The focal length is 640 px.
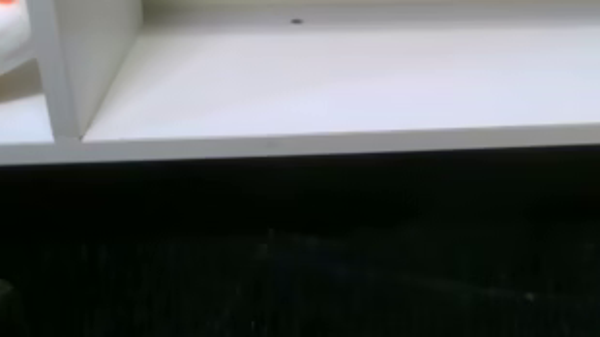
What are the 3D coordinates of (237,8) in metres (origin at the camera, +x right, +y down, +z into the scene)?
(-0.047, -0.121, 0.473)

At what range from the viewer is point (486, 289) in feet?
1.135

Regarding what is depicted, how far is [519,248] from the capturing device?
37.2 centimetres

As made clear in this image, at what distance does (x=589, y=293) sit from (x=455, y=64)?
0.487 feet

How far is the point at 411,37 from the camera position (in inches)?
16.49

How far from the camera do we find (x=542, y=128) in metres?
0.316

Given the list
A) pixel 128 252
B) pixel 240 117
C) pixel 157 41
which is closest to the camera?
pixel 240 117

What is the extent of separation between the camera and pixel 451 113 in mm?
327

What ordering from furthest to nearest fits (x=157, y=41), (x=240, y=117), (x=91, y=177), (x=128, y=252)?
(x=91, y=177), (x=157, y=41), (x=128, y=252), (x=240, y=117)

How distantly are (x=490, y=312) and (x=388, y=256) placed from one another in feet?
0.218

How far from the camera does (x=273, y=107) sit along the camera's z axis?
337mm

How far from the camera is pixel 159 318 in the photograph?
337mm

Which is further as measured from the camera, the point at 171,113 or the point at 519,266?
the point at 519,266

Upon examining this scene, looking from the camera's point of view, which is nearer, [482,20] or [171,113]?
[171,113]

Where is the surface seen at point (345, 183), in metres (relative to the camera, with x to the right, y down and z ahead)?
(0.031, 0.009, 0.436)

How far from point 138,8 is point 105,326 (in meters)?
0.217

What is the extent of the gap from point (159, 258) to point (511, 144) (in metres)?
0.207

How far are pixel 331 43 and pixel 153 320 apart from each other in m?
0.200

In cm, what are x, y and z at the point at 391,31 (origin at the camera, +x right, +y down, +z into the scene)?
(6.3, -9.4, 42.6)

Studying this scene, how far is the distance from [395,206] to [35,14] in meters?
0.240

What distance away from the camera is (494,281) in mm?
350

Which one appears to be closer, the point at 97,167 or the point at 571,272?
the point at 571,272

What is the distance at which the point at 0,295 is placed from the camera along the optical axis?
0.310ft
